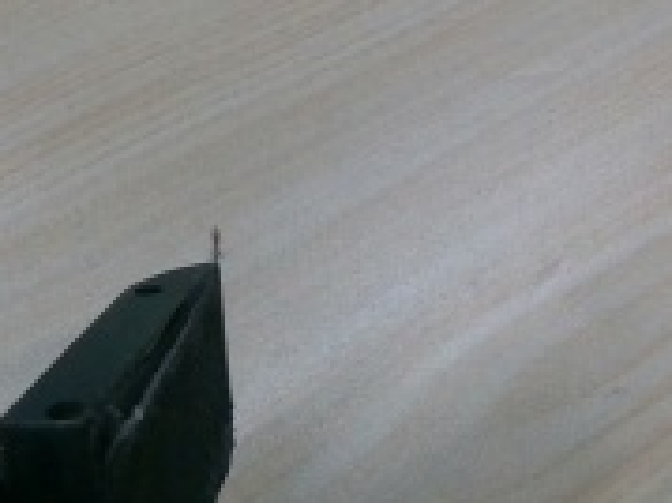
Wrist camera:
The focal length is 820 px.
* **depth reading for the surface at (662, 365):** 12.8 centimetres
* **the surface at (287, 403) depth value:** 12.5 centimetres
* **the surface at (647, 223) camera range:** 14.0 centimetres
